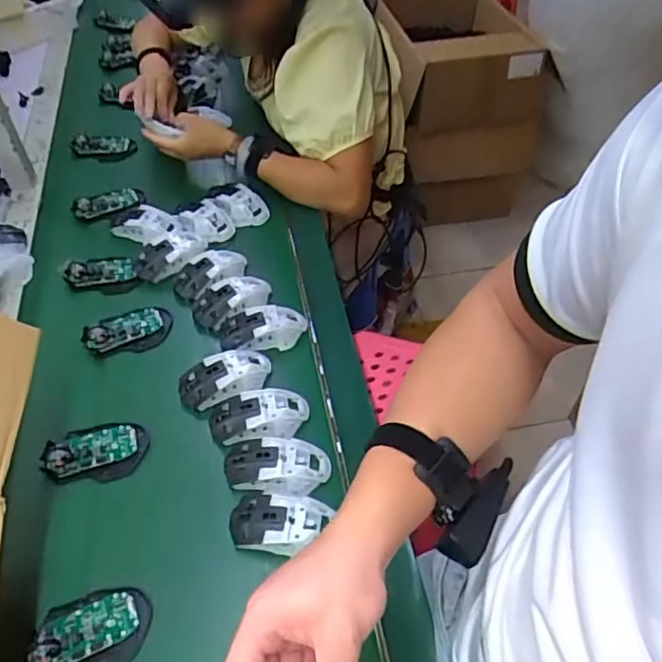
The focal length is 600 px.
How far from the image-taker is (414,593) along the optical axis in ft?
2.031

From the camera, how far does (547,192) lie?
188.6cm

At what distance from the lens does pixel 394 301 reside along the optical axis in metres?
1.563

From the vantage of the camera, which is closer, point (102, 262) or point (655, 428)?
point (655, 428)

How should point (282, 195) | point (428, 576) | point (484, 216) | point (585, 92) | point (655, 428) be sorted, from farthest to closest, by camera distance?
point (484, 216)
point (585, 92)
point (282, 195)
point (428, 576)
point (655, 428)

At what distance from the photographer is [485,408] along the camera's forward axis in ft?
1.399

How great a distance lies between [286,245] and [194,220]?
0.479 ft

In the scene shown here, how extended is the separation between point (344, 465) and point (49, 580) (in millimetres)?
332

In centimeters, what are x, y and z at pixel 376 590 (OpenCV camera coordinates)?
(2.9, 16.4, 37.7)

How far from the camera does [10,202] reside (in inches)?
39.04

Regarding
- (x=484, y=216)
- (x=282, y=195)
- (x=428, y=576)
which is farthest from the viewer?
(x=484, y=216)

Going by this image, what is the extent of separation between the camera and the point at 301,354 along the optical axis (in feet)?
2.693

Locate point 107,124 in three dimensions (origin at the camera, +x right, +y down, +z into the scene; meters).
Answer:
(-0.419, -0.387, 1.114)

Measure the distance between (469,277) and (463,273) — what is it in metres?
0.029

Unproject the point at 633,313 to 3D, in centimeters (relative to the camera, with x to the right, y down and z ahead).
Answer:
(14.6, -0.8, 28.6)

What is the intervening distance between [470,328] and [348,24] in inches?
26.99

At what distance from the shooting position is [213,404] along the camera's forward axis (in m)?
0.722

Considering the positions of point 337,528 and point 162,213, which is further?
point 162,213

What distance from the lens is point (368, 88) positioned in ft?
3.231

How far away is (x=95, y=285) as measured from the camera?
859mm

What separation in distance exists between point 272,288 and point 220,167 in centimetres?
30.7

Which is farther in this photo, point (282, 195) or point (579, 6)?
point (579, 6)

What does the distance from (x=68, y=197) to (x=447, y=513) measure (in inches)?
32.59
